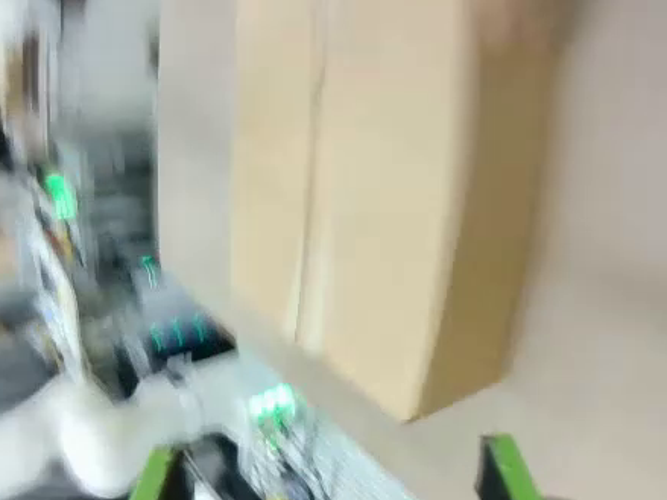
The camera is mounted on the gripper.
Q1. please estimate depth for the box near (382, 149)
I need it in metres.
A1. 0.329 m

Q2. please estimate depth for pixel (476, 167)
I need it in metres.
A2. 0.299 m

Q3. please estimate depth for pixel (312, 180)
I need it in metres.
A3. 0.391 m

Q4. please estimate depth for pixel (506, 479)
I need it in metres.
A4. 0.113 m

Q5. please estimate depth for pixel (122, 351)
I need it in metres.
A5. 2.824 m

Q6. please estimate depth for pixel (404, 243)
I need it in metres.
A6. 0.326 m

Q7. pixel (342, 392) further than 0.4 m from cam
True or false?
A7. true

